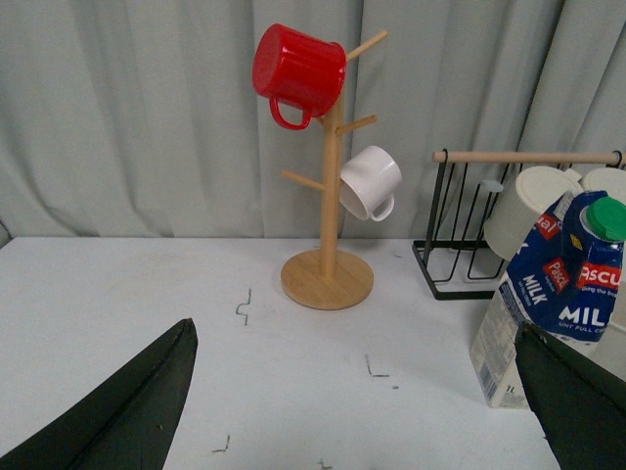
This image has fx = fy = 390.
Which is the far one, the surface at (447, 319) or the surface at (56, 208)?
surface at (56, 208)
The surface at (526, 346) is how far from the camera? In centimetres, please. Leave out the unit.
9.5
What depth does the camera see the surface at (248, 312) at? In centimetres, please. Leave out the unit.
48.4
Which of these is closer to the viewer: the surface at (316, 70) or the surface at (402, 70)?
surface at (316, 70)
